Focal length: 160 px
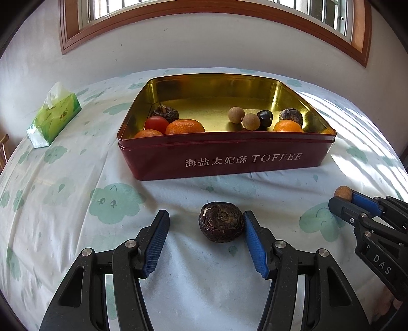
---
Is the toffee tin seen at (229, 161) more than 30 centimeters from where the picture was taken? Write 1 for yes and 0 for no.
0
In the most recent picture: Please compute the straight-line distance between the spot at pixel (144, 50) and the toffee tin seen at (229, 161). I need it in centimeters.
about 62.6 centimeters
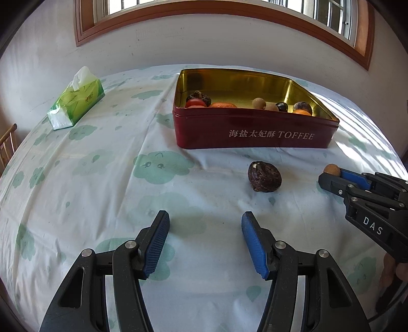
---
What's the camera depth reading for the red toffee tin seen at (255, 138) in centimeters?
about 17.3 centimeters
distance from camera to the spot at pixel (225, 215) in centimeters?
about 12.9 centimeters
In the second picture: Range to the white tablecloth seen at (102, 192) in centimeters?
about 13.8 centimeters
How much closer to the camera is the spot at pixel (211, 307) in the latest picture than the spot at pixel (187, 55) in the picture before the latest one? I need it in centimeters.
40.0 centimeters
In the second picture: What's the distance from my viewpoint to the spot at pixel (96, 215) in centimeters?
about 12.1 centimeters
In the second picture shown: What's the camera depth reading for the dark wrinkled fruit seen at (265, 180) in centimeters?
about 12.5 centimeters
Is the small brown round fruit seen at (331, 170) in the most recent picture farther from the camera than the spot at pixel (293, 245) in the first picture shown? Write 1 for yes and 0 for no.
1
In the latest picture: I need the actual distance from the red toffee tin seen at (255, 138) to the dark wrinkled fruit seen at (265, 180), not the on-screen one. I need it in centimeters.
about 6.6 centimeters
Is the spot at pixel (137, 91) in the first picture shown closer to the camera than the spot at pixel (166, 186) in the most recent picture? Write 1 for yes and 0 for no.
0
